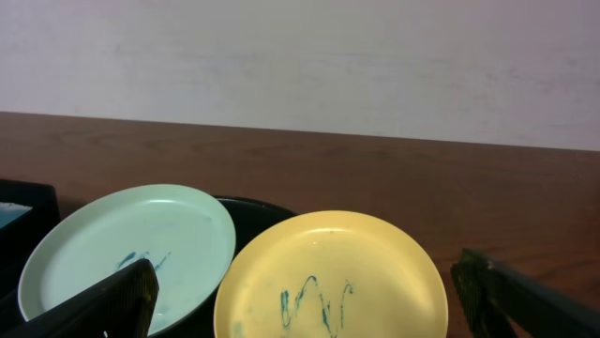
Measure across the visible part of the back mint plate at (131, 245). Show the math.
Actual size ~ 17.9 cm
Edge pixels: (38, 244), (227, 267)
Size in the image = sqrt((227 - 38)**2 + (267 - 244)**2) = 190 px
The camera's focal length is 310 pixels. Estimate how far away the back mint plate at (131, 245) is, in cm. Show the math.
Distance from the camera = focal length * actual size / size in the image = 310 * 17.9 / 190 = 29.2 cm
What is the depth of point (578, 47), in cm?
50.7
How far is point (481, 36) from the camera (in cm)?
50.8
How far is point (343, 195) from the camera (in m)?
0.423
